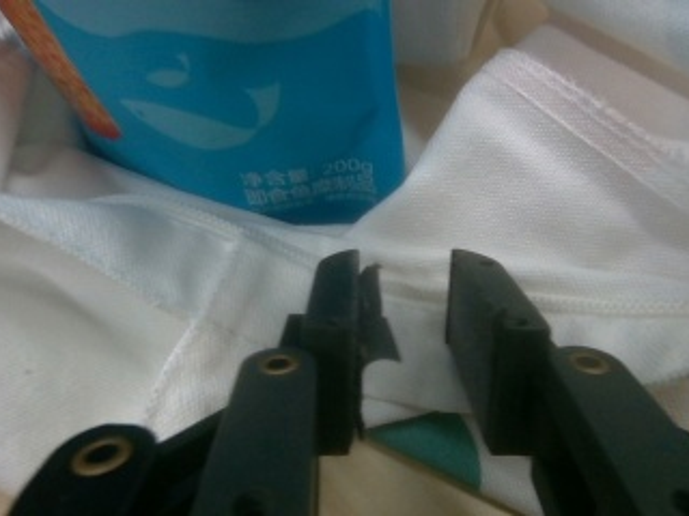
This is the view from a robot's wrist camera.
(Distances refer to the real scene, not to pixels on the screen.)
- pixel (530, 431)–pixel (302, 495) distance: 4 cm
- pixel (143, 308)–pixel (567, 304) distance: 11 cm
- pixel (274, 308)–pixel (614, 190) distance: 10 cm
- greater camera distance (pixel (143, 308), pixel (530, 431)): pixel (143, 308)
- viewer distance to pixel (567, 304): 11 cm
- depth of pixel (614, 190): 13 cm
